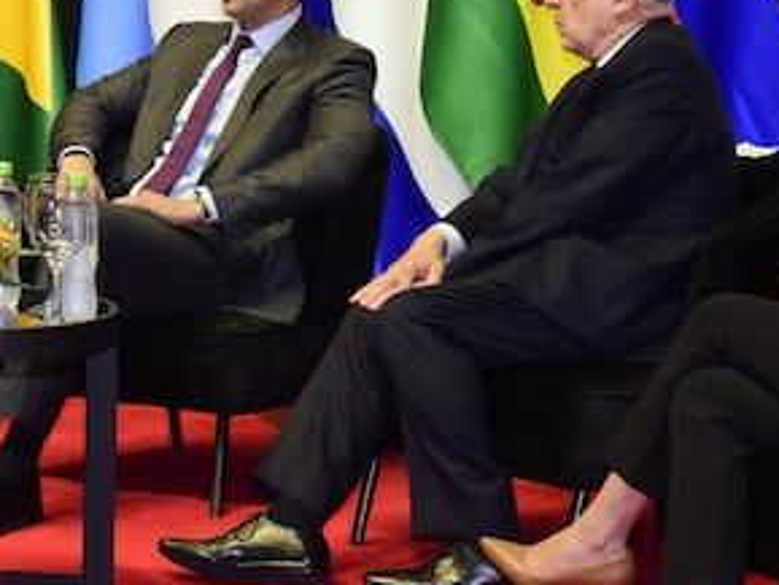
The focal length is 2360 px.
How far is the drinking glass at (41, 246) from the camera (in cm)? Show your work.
Edge pixels: (40, 172), (38, 318)
Physical size ≈ 24.1 cm
Apparent size = √((40 - 38)² + (318 - 172)²) = 146 px
Distance from the camera = focal length · physical size / apparent size = 2360 · 24.1 / 146 = 389.6 cm
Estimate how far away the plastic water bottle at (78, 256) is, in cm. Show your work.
Edge pixels: (79, 171), (77, 323)
Physical size ≈ 24.8 cm
Apparent size = √((79 - 77)² + (323 - 171)²) = 152 px
Distance from the camera = focal length · physical size / apparent size = 2360 · 24.8 / 152 = 385.1 cm
